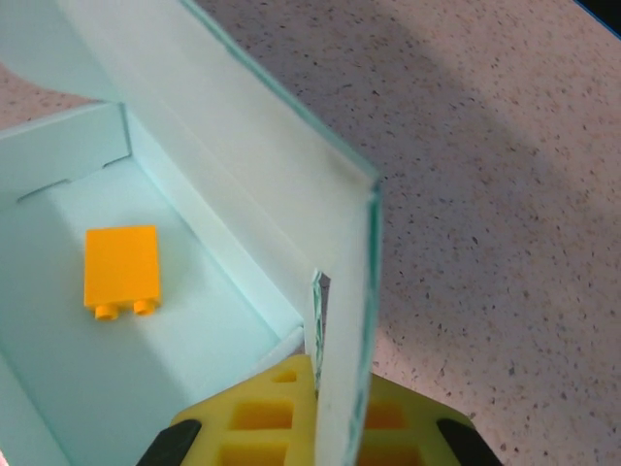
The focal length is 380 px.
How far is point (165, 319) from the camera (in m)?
0.191
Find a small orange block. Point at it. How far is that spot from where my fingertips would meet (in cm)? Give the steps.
Where the fingertips would meet: pixel (317, 378), depth ≈ 9.3 cm
Small orange block: pixel (121, 269), depth ≈ 18.2 cm
Forward = object depth − fingertip depth = 18.2 − 9.3 = 8.9 cm
Right of the fingertips ≈ -9.3 cm
Down from the fingertips ≈ -1.9 cm
Distance = √(forward² + right² + down²) = √(8.9² + (-9.3)² + (-1.9)²) = 13.0 cm
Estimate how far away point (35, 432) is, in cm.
16.4
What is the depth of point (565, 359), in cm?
19.9
